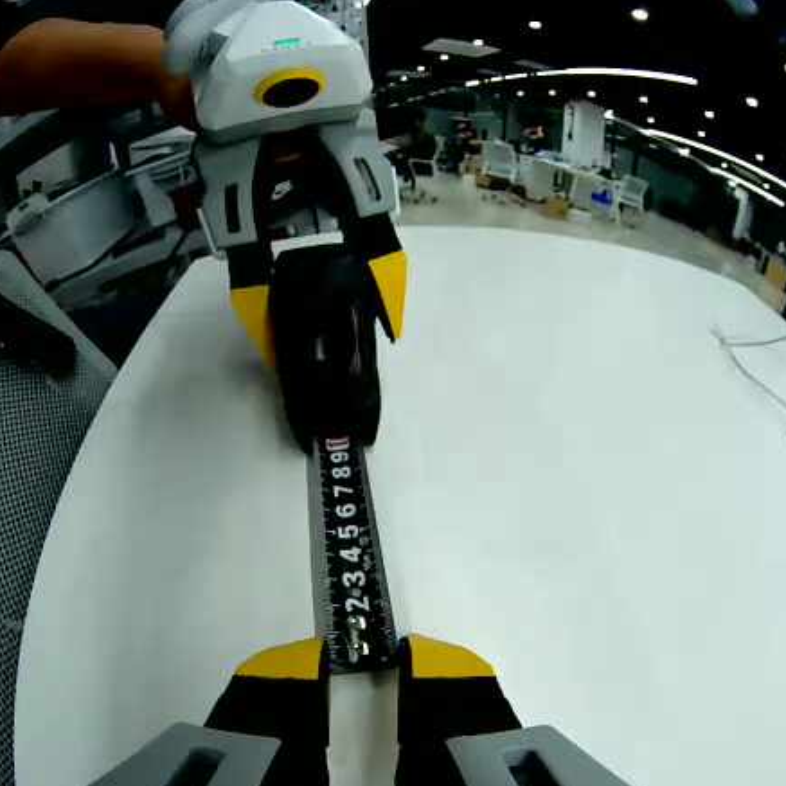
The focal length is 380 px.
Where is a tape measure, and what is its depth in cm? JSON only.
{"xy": [358, 630], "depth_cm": 11.7}
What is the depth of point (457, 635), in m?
0.125
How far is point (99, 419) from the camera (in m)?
0.217
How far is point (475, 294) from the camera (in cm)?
30.1
